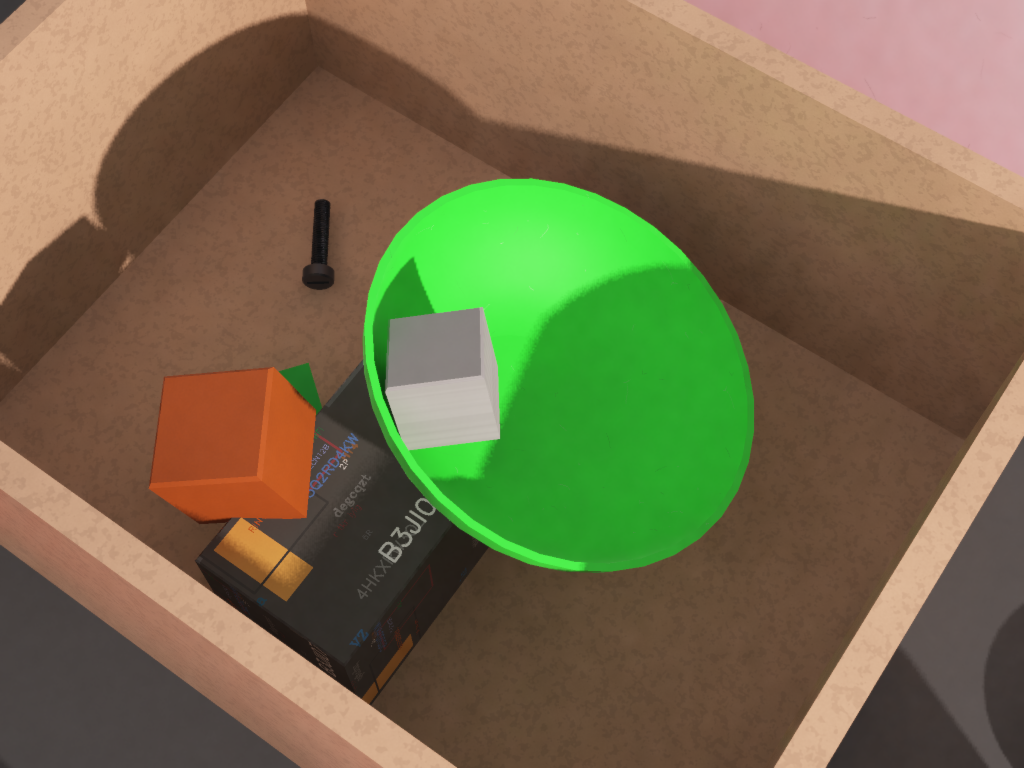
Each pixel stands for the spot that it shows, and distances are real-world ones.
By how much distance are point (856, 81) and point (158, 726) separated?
87.4 centimetres

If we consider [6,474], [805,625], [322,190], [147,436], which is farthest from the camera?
[322,190]

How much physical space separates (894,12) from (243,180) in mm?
639

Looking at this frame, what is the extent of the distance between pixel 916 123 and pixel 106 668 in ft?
1.305

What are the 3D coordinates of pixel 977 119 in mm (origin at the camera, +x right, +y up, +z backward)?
(365, 208, -1145)

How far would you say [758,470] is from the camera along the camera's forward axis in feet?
2.157

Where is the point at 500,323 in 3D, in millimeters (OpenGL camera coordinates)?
(-5, 24, -586)

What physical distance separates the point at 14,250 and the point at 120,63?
92mm

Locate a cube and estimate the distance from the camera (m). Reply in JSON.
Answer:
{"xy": [233, 446], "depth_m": 0.536}

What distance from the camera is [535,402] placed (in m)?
0.578

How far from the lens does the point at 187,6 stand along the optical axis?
0.636m

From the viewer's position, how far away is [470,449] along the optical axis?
0.557 metres

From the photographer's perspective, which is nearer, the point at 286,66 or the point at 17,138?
the point at 17,138

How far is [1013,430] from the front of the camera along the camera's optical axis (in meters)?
0.482

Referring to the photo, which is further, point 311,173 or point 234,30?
point 311,173

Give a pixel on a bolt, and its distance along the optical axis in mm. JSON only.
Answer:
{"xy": [319, 256], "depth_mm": 696}

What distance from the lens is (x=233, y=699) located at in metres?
0.552

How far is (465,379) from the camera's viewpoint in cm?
50.0

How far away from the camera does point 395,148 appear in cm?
73.7
